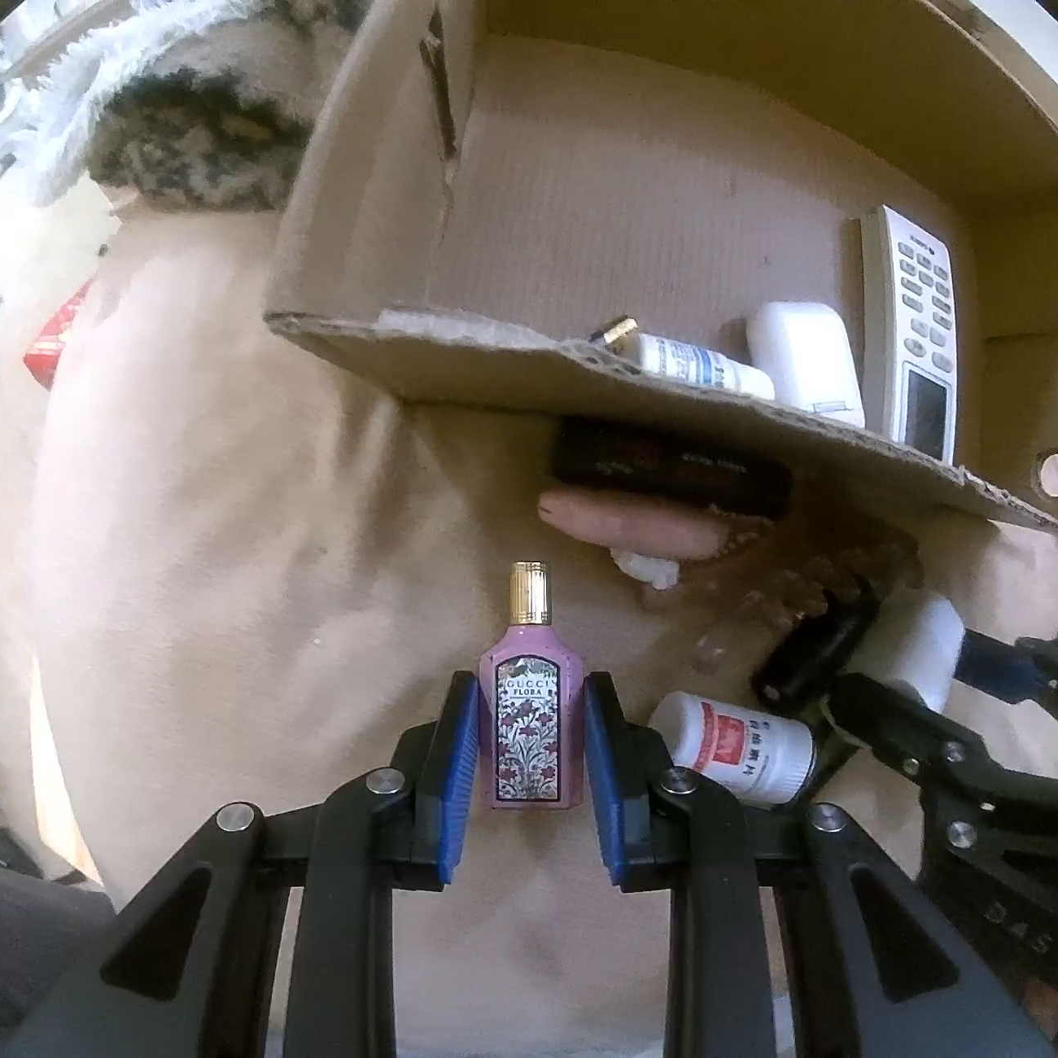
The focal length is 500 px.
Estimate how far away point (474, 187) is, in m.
0.139
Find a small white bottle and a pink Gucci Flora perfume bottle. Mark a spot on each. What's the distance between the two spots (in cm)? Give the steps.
Small white bottle: at (759, 754), depth ≈ 11.4 cm
Pink Gucci Flora perfume bottle: at (533, 725), depth ≈ 11.0 cm
Offset in the image plane ≈ 6.1 cm
Depth offset = 11.4 - 11.0 = 0.4 cm
Total distance = √(offset in the image plane² + depth offset²) = √(6.1² + 0.4²) = 6.1 cm
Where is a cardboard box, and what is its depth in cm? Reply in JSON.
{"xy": [515, 174], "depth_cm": 13.9}
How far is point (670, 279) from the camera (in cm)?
14.9
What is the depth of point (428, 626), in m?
0.133
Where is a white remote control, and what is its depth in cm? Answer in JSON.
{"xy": [908, 369], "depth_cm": 14.2}
